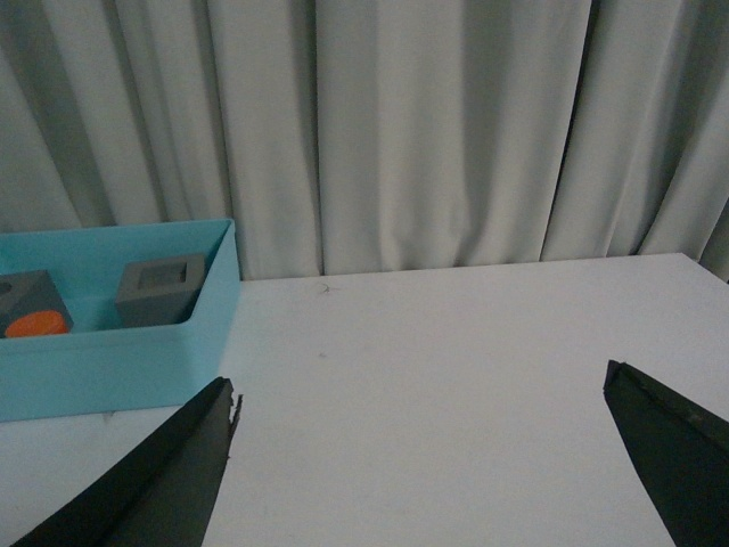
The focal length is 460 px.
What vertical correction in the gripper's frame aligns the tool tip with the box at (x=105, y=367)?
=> Down 0.205 metres
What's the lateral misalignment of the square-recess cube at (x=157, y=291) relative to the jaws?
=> Left 0.229 metres
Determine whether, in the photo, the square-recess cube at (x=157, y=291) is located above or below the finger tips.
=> Above
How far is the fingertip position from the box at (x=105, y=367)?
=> 0.398 metres
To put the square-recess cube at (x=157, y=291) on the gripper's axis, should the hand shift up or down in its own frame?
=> Down
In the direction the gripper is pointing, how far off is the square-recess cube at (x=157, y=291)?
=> 0.331 metres
